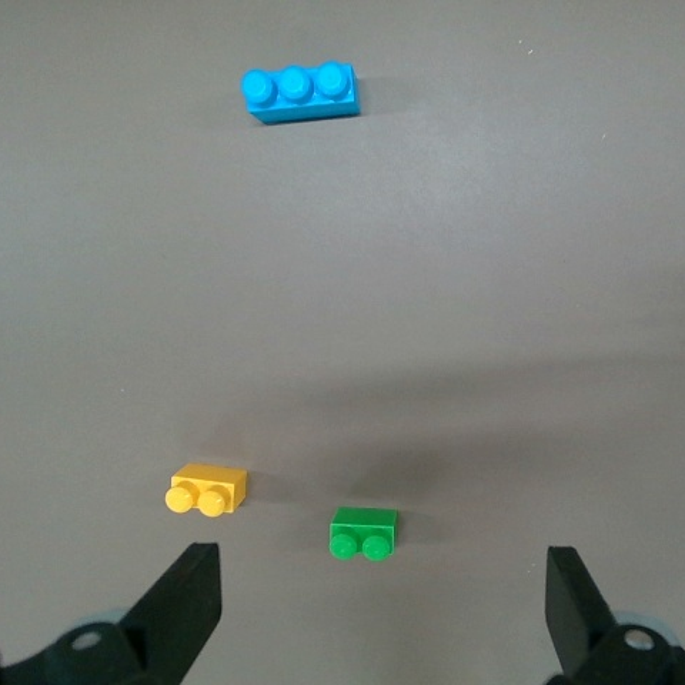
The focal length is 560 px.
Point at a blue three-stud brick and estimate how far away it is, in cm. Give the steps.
Position in the image: (297, 93)
Endpoints: (245, 98), (356, 86)
Span in the image = √((356 - 245)² + (98 - 86)²) = 112 px
True span ≈ 9.4 cm
Distance from the camera = focal length × true span / span in the image = 560 × 9.4 / 112 = 47.0 cm
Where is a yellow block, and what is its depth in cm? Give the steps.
Position in the image: (209, 488)
Endpoints: (171, 486), (245, 493)
Span in the image = √((245 - 171)² + (493 - 486)²) = 74 px
True span ≈ 7.0 cm
Distance from the camera = focal length × true span / span in the image = 560 × 7.0 / 74 = 53.0 cm
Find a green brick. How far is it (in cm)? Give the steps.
Position in the image: (361, 531)
Endpoints: (330, 532), (395, 535)
Span in the image = √((395 - 330)² + (535 - 532)²) = 65 px
True span ≈ 6.4 cm
Distance from the camera = focal length × true span / span in the image = 560 × 6.4 / 65 = 55.1 cm
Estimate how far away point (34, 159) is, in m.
0.525
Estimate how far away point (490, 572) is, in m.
0.587
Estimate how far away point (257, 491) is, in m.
0.577
